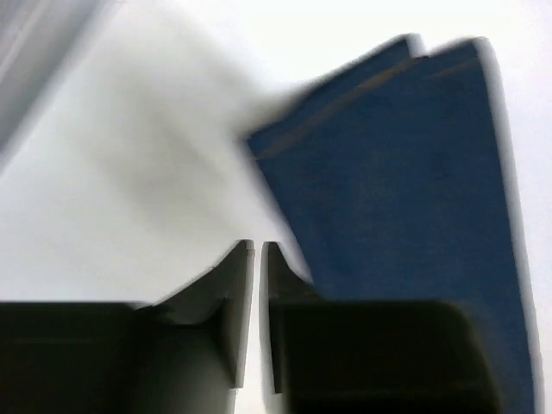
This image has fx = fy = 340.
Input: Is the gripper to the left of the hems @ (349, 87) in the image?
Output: yes
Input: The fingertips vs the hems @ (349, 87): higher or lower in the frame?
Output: lower
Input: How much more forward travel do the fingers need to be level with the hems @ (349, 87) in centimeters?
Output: ~11.9 centimeters
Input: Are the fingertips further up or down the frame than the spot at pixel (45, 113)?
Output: down
